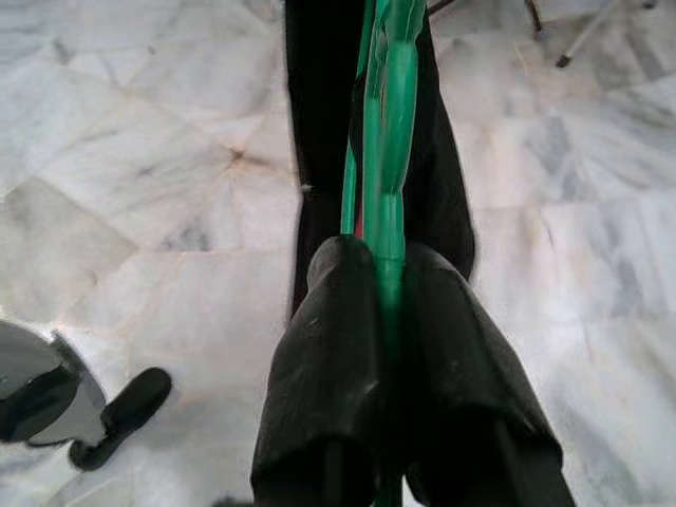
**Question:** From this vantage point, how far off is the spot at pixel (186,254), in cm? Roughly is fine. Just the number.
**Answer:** 89

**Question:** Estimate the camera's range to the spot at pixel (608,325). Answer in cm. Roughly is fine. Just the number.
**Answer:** 85

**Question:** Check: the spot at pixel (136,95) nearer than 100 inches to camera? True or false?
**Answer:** true

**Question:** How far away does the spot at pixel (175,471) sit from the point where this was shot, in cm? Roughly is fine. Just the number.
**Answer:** 70

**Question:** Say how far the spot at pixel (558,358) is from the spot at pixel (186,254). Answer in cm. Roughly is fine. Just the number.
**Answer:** 77

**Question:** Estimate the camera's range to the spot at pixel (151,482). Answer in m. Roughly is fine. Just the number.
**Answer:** 0.69

